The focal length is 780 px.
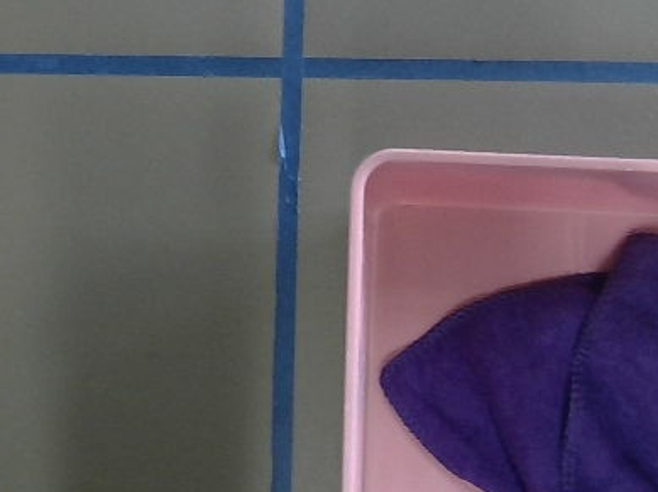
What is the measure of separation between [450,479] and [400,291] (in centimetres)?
8.8

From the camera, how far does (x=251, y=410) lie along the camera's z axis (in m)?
0.375

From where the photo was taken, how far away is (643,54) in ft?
1.219

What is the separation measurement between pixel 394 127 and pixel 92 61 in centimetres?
15.2

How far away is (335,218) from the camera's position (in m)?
0.374

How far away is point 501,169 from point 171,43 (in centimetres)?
18.3

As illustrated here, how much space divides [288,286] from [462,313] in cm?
8.2

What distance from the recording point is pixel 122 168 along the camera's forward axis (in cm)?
37.6

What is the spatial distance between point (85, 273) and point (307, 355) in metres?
0.114

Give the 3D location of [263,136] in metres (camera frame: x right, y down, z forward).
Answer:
(-0.032, -0.053, 0.375)

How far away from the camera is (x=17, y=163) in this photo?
1.239ft

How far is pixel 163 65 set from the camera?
376mm

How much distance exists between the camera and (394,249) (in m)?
0.371

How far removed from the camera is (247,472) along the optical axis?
374mm

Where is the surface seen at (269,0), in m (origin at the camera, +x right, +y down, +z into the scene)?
(-0.029, -0.120, 0.375)

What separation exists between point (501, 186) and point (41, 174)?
0.717ft

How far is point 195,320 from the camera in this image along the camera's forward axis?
37.5cm

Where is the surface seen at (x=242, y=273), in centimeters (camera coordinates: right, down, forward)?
(-4.1, 1.3, 37.5)
